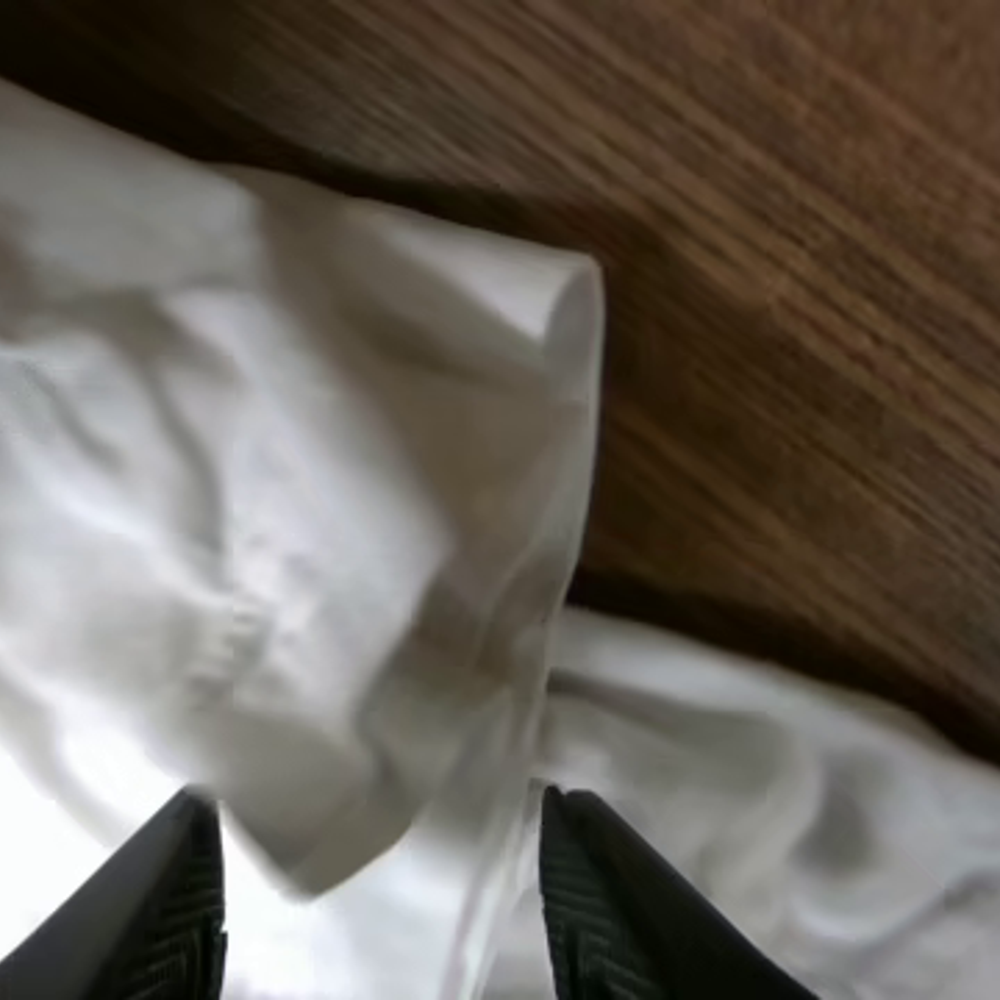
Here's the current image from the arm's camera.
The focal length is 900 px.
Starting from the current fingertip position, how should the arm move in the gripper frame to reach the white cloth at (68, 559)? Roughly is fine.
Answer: 4cm left, 2cm up and 2cm forward
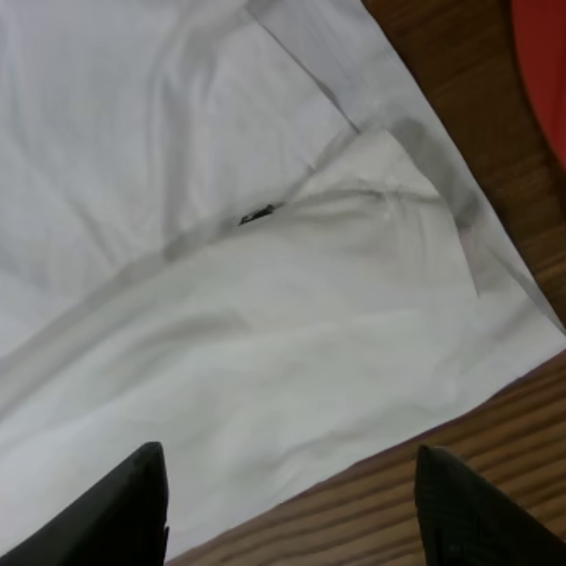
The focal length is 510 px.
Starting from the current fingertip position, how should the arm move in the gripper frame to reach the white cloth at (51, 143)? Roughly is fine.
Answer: 13cm left, 3cm up and 20cm forward
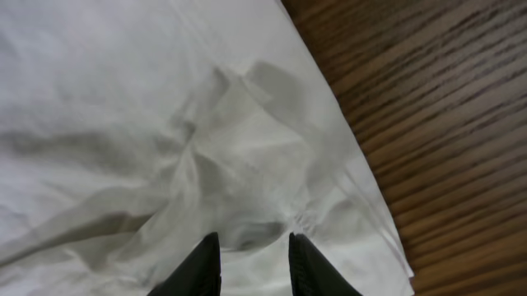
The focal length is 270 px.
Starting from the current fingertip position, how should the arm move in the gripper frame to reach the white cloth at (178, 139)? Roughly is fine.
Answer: 3cm left, 3cm up and 2cm forward
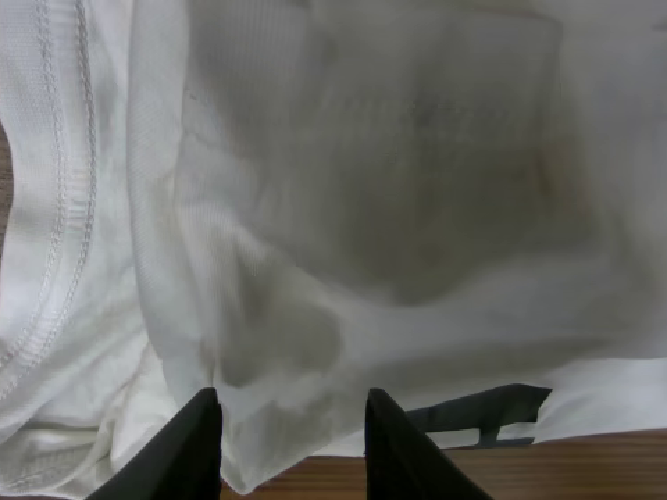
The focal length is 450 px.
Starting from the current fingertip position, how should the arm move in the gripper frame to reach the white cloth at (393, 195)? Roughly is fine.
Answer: 3cm right, 3cm up and 6cm forward
